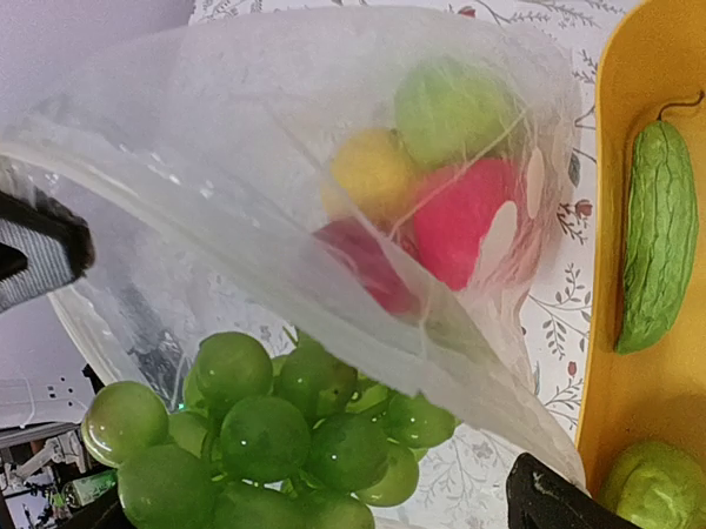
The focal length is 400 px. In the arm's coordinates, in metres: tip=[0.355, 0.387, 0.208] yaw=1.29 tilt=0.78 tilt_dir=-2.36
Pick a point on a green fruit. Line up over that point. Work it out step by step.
Green fruit: at (663, 212)
Spot straight below the gripper: (336, 485)
Offset right in the image ≈ 0.083 m
Offset up in the image ≈ 0.077 m
Image right, in the arm's axes = (cos(yaw), sin(yaw)) = (cos(1.29), sin(1.29)) = (0.277, 0.961)
Image up, in the arm's axes = (-sin(yaw), cos(yaw)) = (-0.961, 0.277)
Move = offset right · image right + offset up · image up = 0.083 · (0.277, 0.961) + 0.077 · (-0.961, 0.277) = (-0.051, 0.101) m
Target = tip + move = (0.355, 0.387) + (-0.051, 0.101) = (0.304, 0.488) m
Distance to move = √((-0.051)² + 0.101²) = 0.113 m
Lined up already (within 0.02 m)? 0.113 ≥ 0.02, so no
